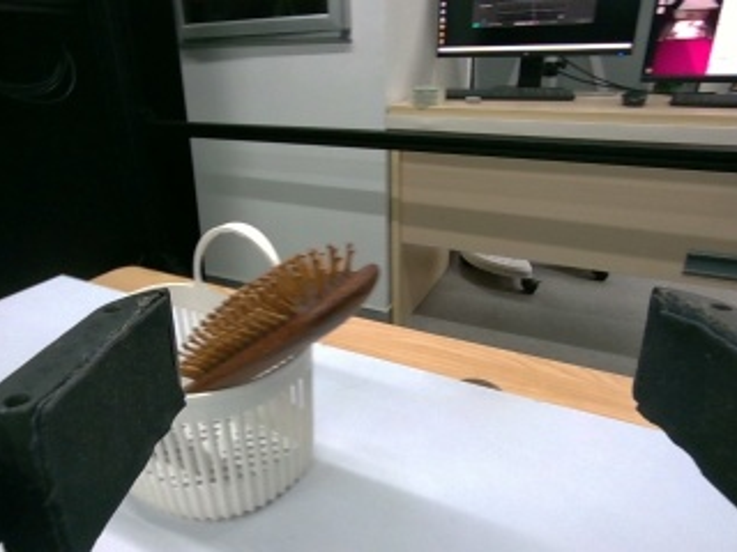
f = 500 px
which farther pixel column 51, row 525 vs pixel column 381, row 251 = pixel column 381, row 251
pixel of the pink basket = not found
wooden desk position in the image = column 611, row 208
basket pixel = column 229, row 447
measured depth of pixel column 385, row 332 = 0.55 m
